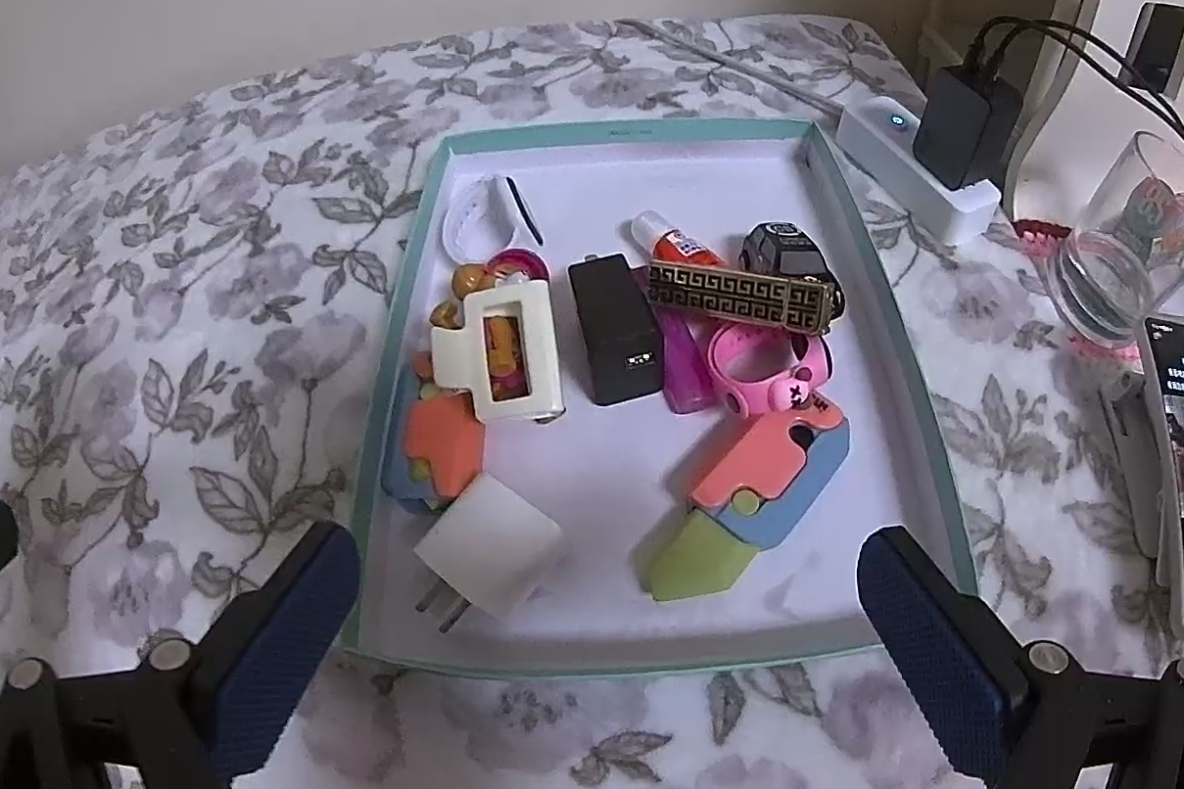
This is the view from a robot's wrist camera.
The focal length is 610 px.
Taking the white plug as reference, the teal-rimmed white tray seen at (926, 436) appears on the right side in the photo.
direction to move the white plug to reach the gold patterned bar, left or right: right
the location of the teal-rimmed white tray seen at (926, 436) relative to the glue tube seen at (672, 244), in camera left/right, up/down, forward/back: 0.098m right, 0.086m down and 0.066m back
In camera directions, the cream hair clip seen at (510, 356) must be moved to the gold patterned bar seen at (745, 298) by 0.092m right, 0.023m up and 0.011m forward.
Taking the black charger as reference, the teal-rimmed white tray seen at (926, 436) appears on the right side in the photo.
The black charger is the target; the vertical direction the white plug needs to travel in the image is up.
